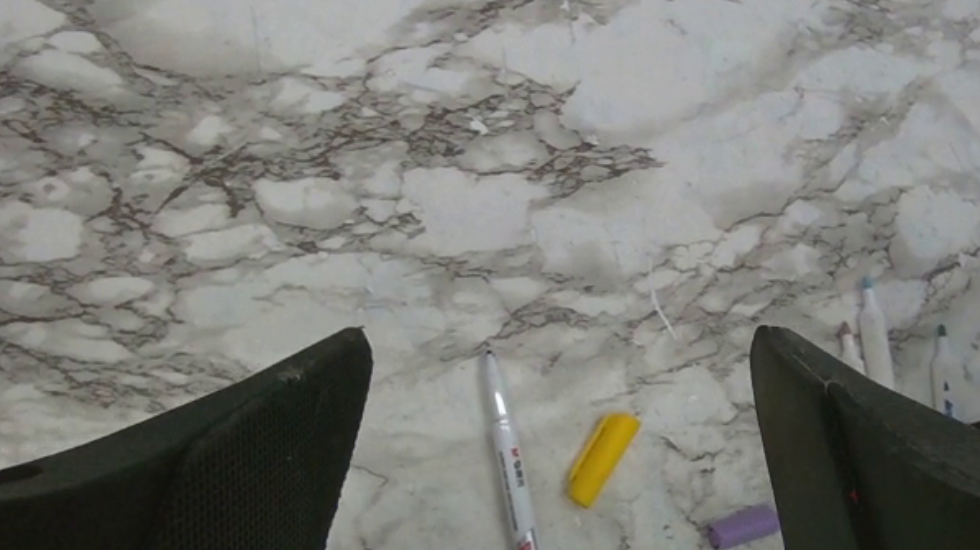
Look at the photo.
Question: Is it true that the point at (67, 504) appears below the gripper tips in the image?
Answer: Yes.

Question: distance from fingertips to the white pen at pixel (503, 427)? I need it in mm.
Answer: My estimate: 149 millimetres.

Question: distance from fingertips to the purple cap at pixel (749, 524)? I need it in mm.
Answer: My estimate: 200 millimetres.

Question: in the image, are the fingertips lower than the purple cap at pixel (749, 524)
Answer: No.

